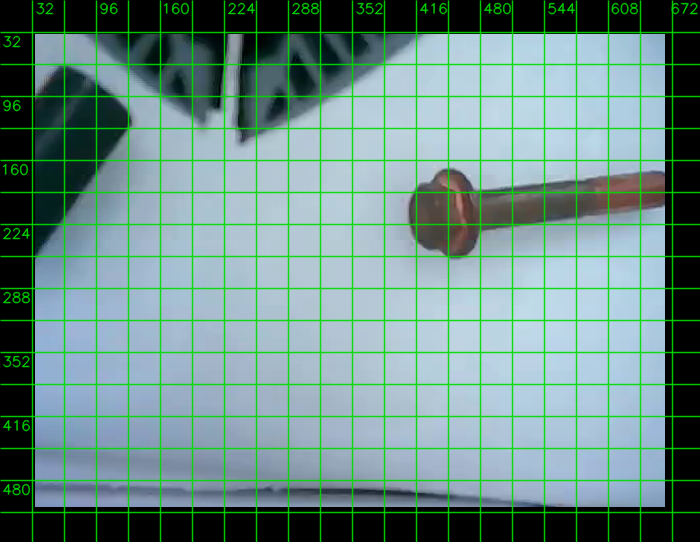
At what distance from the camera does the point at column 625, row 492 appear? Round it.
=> The point at column 625, row 492 sits about 21 cm away.
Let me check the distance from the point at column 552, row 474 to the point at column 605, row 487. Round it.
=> About 2 cm.
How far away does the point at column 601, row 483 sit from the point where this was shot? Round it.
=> Roughly 22 cm.
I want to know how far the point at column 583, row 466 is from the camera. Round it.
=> It's 22 cm away.
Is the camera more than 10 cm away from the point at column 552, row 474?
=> yep
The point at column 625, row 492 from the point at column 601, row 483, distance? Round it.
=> ~1 cm
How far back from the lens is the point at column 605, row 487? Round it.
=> About 22 cm.
